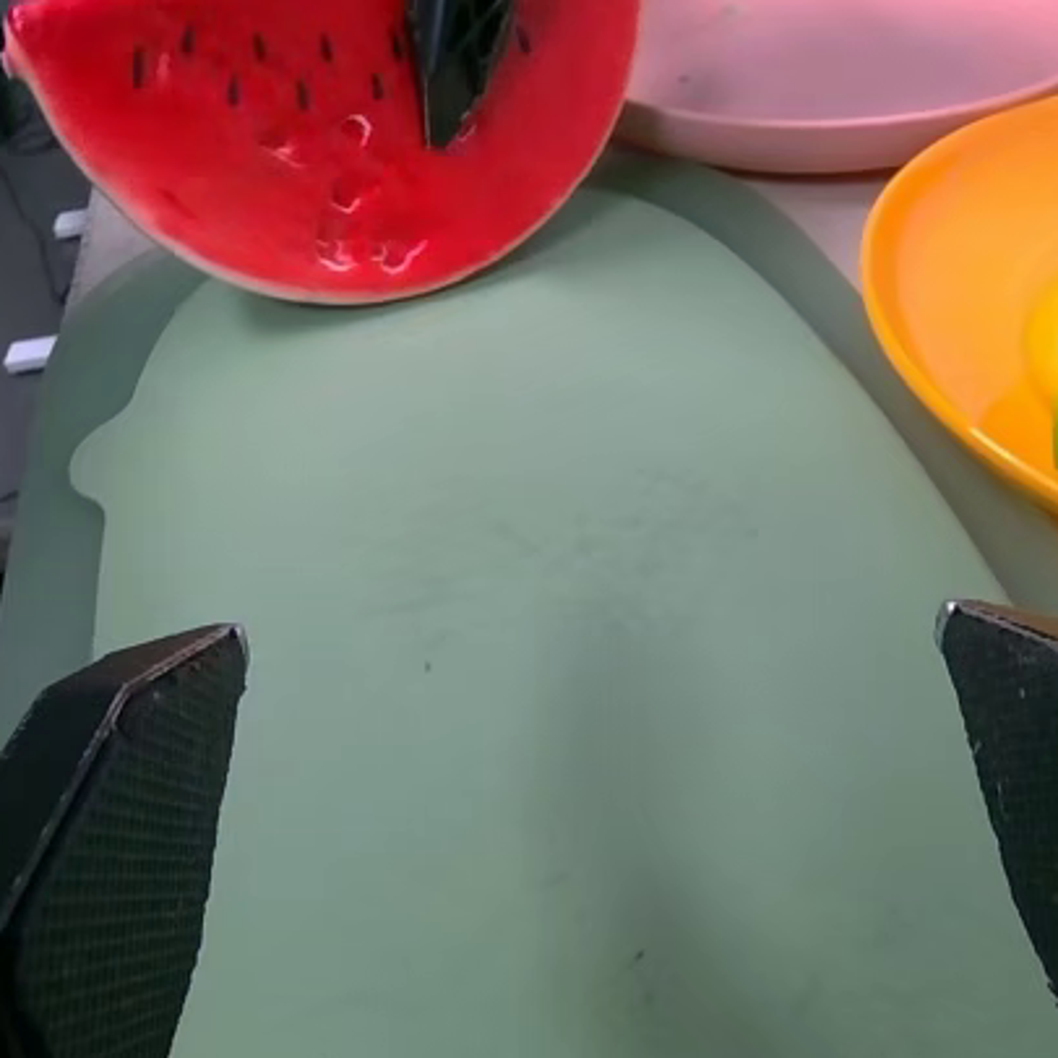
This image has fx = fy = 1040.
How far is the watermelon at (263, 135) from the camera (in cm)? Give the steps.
Actual size: about 13.6 cm
Endpoints: (58, 135), (605, 135)
Size in the image = 605 - 58 = 547 px
Distance = focal length * actual size / size in the image = 1040 * 13.6 / 547 = 25.9 cm
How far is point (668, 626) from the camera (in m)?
0.200
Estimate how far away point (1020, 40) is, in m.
0.339
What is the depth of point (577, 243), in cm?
29.4
